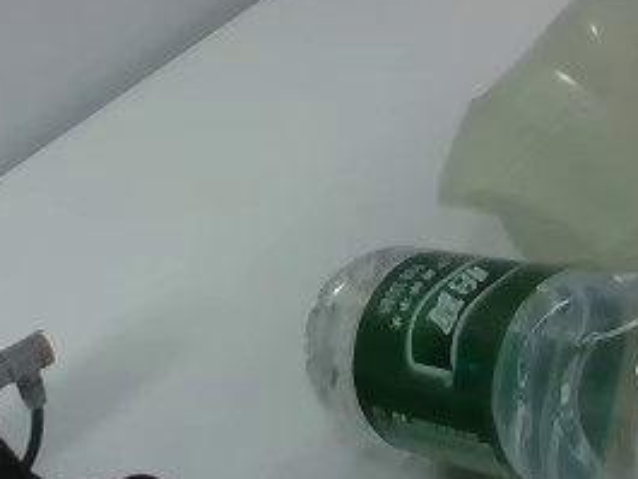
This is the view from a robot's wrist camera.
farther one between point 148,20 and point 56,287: Point 148,20.
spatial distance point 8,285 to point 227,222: 126mm.
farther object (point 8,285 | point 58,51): Point 58,51.
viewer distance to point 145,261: 657mm.
